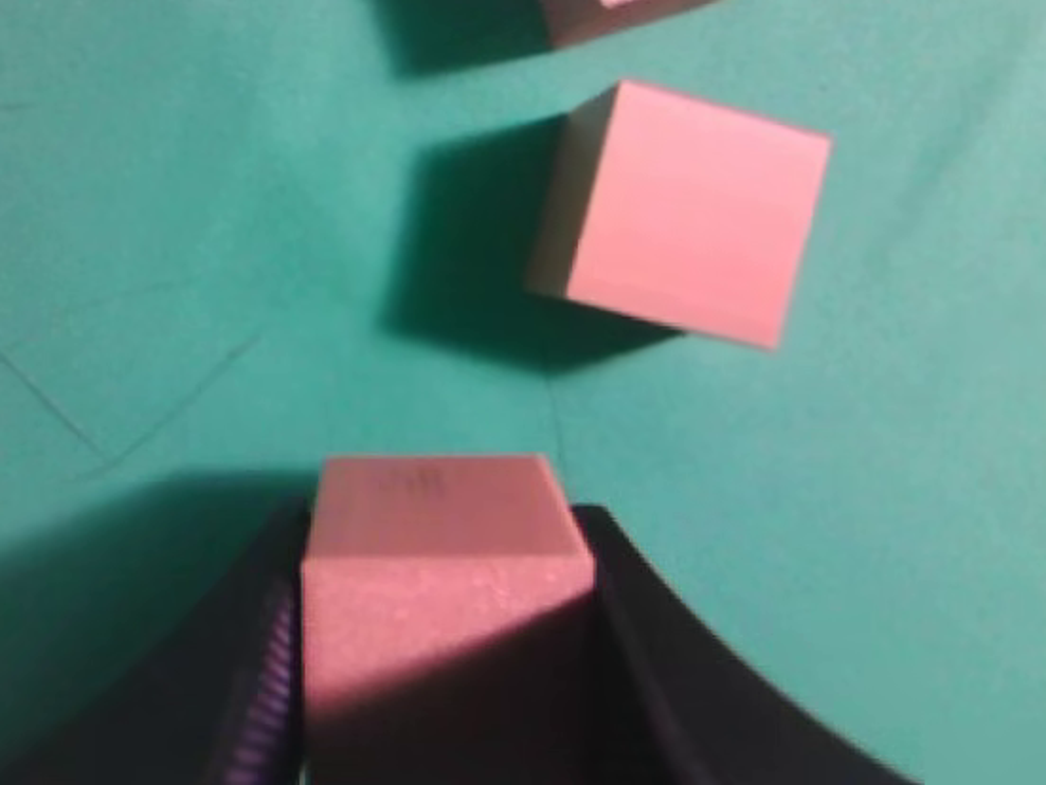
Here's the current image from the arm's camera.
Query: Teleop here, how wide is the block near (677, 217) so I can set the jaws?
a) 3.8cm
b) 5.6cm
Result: a) 3.8cm
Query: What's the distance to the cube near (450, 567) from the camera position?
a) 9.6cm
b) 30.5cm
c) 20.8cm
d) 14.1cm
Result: a) 9.6cm
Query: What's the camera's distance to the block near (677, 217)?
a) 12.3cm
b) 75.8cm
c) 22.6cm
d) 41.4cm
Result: a) 12.3cm
